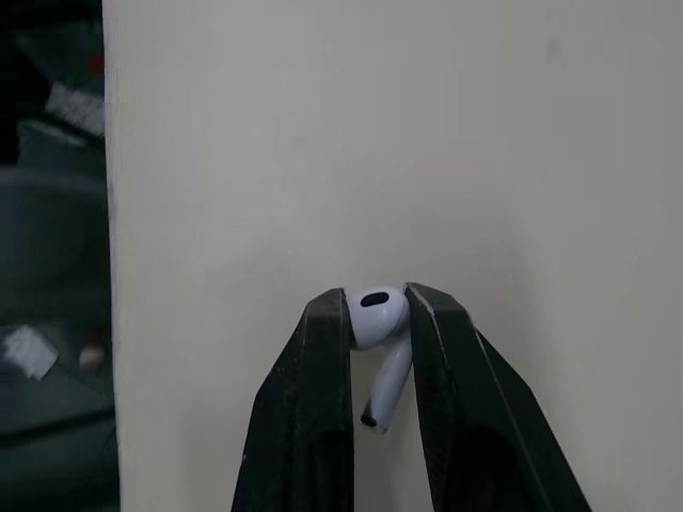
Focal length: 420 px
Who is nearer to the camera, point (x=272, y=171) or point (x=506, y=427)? point (x=506, y=427)
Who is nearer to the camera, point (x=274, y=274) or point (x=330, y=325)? point (x=330, y=325)
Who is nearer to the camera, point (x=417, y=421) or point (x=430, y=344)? point (x=430, y=344)
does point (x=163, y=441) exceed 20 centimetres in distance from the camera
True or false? false
